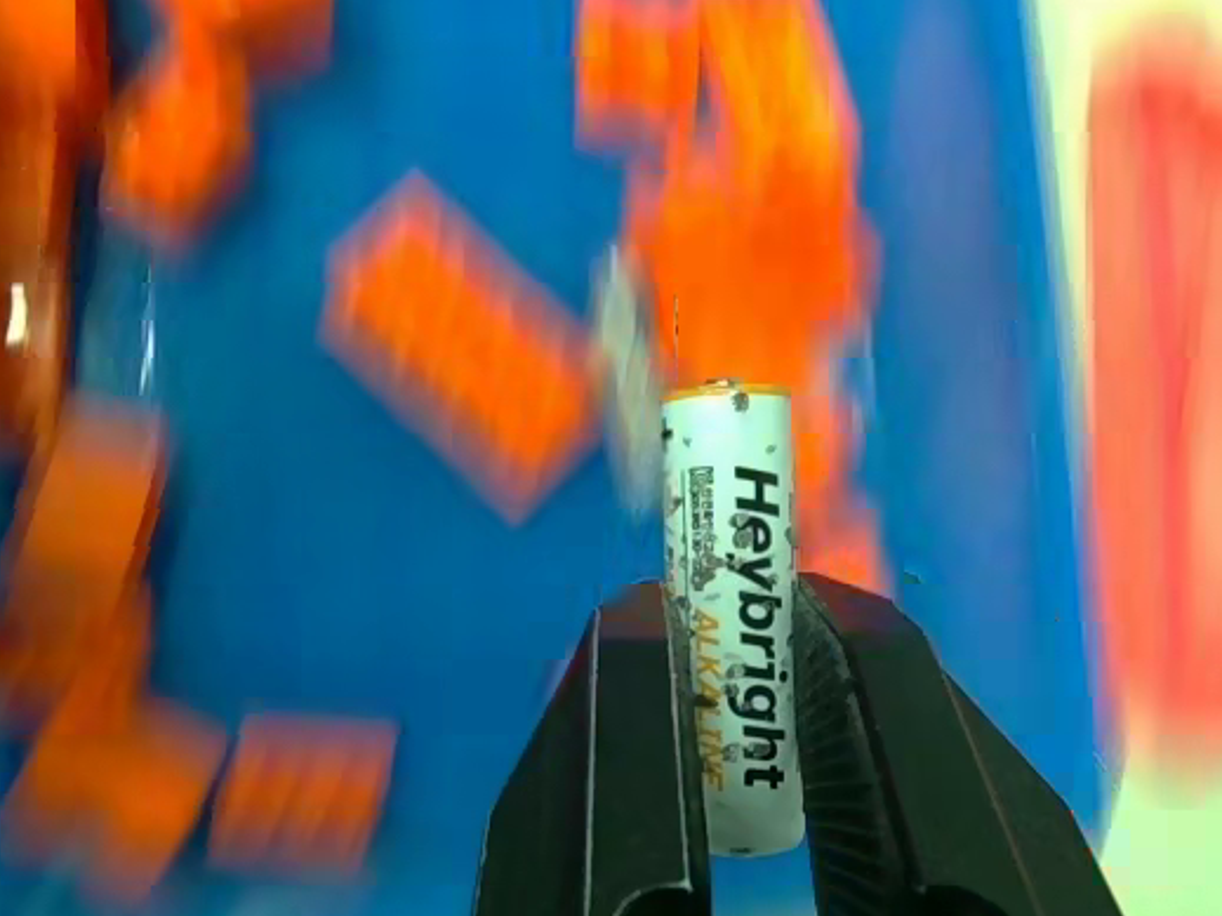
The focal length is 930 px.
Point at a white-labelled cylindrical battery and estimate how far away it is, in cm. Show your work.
Pixel: (733, 618)
Edge pixels: (724, 382), (740, 855)
Size in the image = √((740 − 724)² + (855 − 382)²) = 473 px
Actual size ≈ 4.6 cm
Depth = focal length × actual size ÷ size in the image = 930 × 4.6 ÷ 473 = 9.0 cm
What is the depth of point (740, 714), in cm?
8.9
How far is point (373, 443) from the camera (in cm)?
19.9
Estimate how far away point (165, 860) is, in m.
0.167
